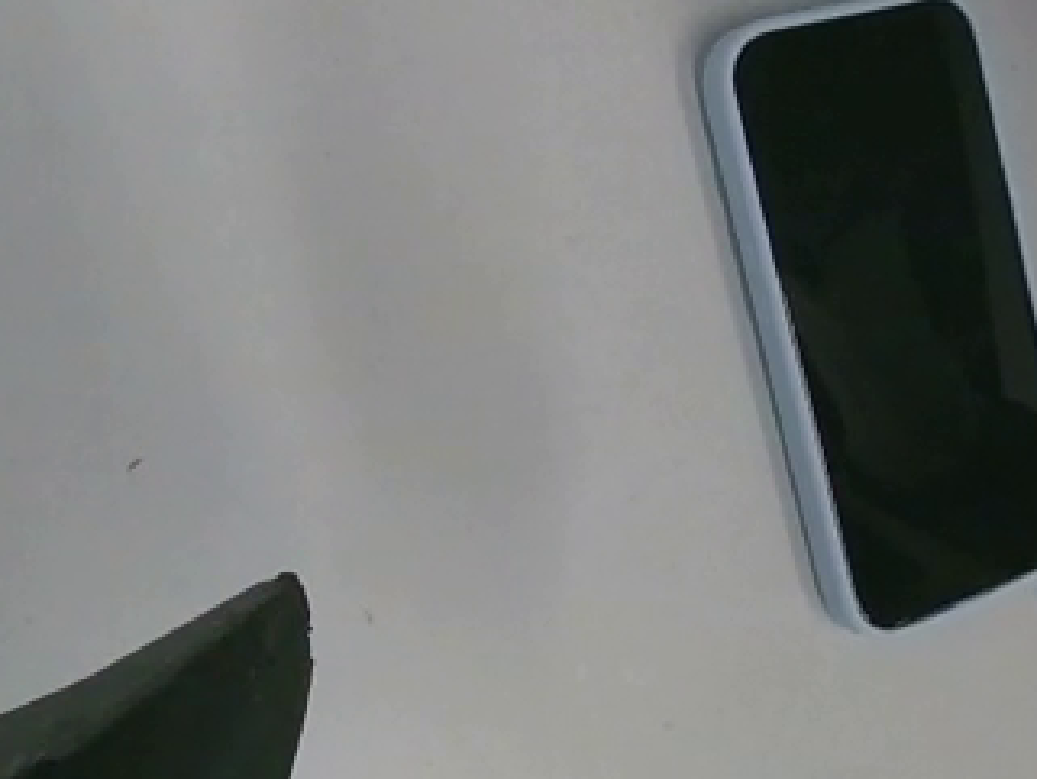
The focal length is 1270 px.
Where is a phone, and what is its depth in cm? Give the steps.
Pixel: (848, 108)
Opposite edges: (824, 7), (960, 602)
Size in pixels = √((960 − 824)² + (602 − 7)²) = 610 px
True size ≈ 14.8 cm
Distance = focal length × true size ÷ size in pixels = 1270 × 14.8 ÷ 610 = 30.8 cm
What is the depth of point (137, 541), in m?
0.246
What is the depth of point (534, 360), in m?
0.278
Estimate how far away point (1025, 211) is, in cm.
33.5
